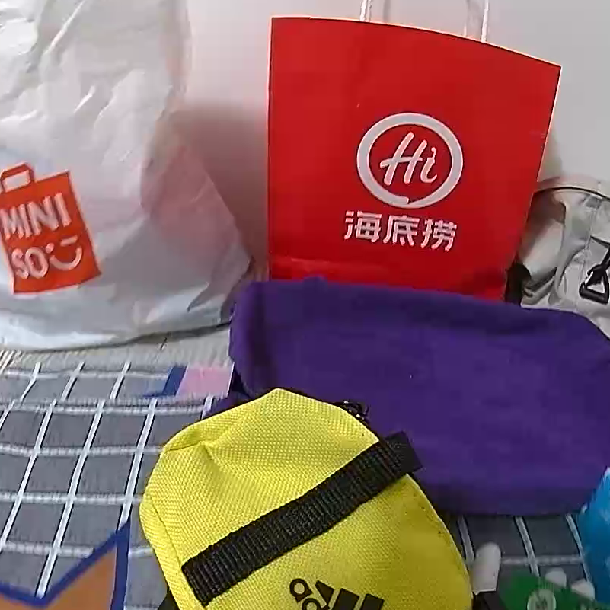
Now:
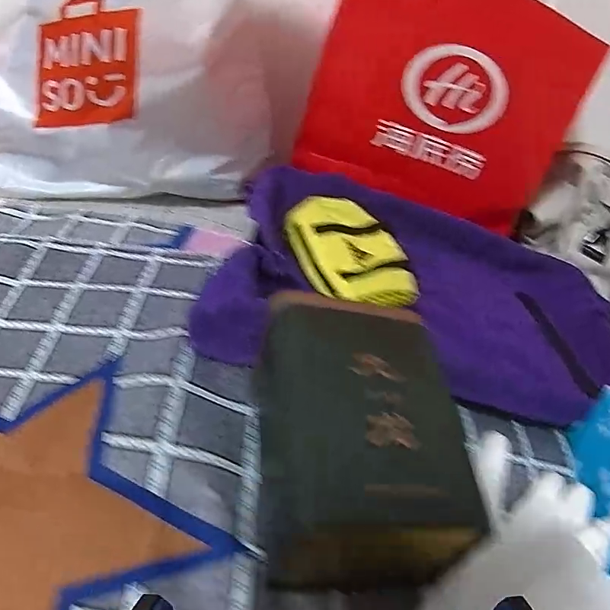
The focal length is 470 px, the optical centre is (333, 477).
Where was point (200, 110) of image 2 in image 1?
[160, 252]
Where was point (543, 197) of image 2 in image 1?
[534, 244]
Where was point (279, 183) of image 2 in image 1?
[256, 303]
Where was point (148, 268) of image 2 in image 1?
[146, 423]
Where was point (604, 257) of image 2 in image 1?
[605, 296]
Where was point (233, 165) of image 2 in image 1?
[211, 291]
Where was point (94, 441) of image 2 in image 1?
[114, 609]
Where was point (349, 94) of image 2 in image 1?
[306, 193]
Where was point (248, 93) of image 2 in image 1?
[205, 218]
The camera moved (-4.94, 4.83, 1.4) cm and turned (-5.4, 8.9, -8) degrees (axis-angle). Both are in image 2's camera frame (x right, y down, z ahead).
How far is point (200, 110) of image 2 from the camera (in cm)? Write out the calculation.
Match in image 1: (160, 252)
Lens distortion: too large to triangulate
Estimated depth ≈ 24.3 cm
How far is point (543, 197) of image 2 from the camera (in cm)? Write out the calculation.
Match in image 1: (534, 244)
Lens distortion: too large to triangulate
Estimated depth ≈ 38.8 cm
